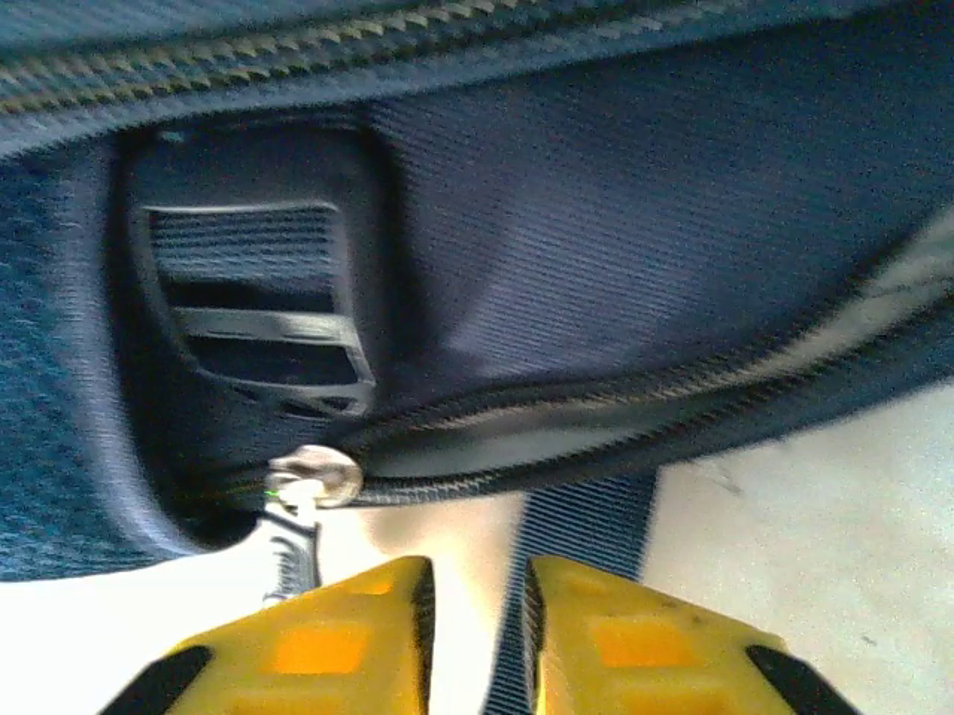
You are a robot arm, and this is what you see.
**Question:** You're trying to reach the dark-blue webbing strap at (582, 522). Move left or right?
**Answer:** Right.

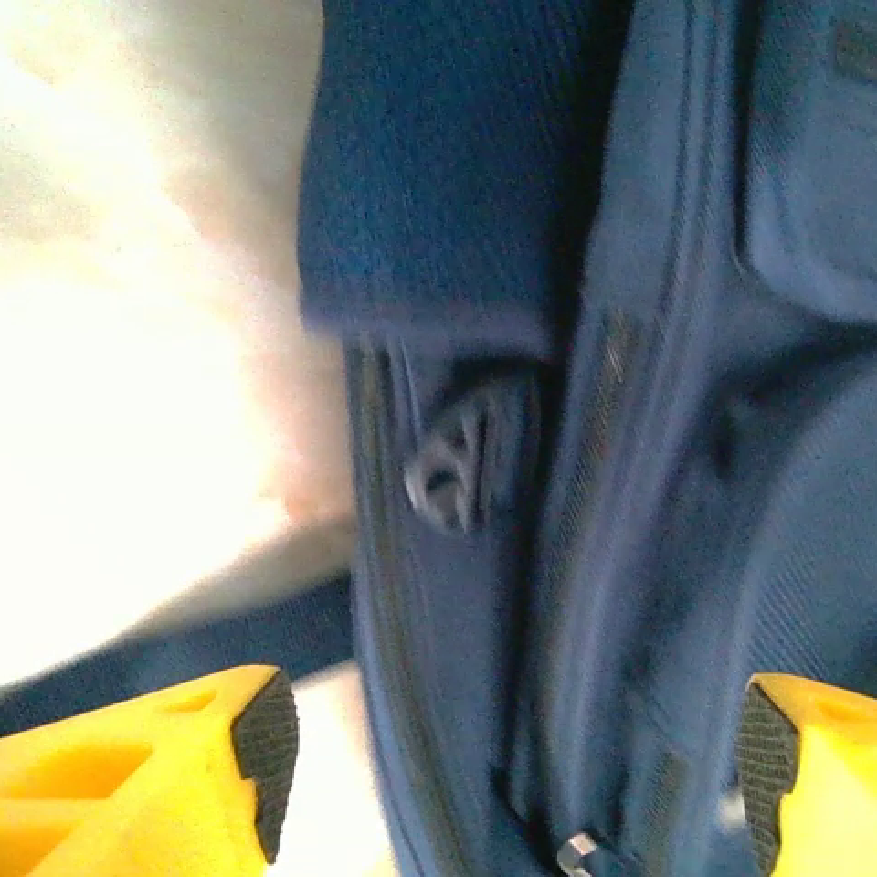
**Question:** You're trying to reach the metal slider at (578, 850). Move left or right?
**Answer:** Right.

